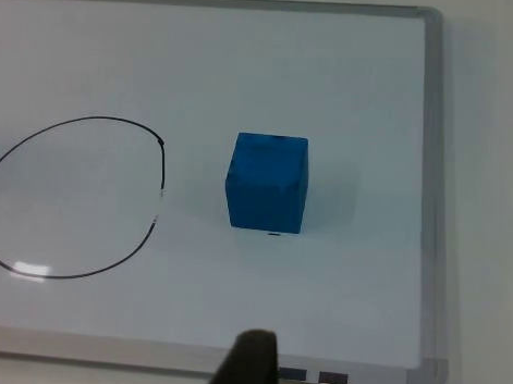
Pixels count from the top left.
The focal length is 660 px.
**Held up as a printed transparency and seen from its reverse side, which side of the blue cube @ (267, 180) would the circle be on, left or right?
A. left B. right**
B

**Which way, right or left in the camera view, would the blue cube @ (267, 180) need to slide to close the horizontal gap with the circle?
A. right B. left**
B

